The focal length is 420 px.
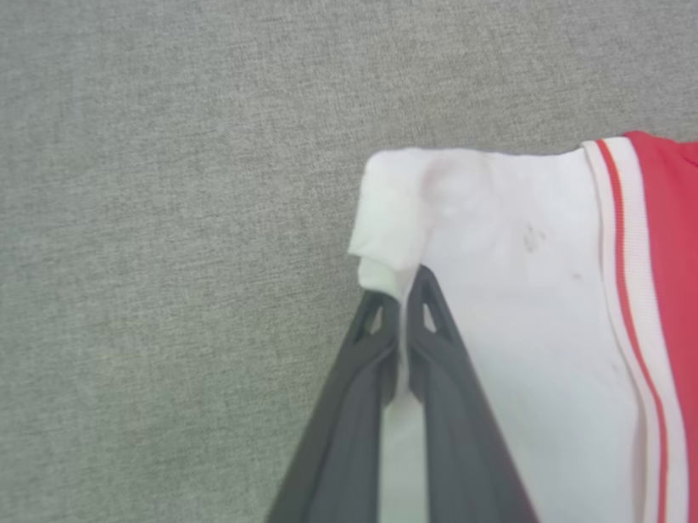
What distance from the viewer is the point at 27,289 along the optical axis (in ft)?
0.53

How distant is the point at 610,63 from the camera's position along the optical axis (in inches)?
6.11

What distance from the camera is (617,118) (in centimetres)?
15.1

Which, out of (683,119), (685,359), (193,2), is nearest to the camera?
(685,359)

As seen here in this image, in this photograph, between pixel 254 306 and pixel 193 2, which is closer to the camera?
pixel 254 306

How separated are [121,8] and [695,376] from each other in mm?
264

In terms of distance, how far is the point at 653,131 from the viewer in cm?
14.8

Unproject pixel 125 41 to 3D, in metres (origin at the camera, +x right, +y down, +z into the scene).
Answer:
(-0.090, -0.089, 0.178)

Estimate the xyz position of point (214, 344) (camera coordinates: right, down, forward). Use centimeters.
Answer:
(-4.5, 2.8, 15.1)

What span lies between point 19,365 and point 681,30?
29.1cm

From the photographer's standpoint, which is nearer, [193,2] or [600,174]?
[600,174]

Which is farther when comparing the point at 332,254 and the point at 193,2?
the point at 193,2

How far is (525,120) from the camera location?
6.07 inches

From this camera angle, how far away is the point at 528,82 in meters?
0.16

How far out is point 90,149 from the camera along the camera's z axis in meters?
0.17

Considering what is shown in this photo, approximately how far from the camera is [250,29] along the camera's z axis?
0.17m

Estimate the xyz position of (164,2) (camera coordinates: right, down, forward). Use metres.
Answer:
(-0.077, -0.109, 0.181)

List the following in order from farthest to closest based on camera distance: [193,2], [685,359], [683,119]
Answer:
[193,2] > [683,119] > [685,359]

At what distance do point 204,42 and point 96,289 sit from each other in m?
0.10

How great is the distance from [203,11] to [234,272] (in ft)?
0.37

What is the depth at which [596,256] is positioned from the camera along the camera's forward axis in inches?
5.38

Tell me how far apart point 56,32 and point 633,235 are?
24.3 centimetres

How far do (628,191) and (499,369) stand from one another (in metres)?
0.08
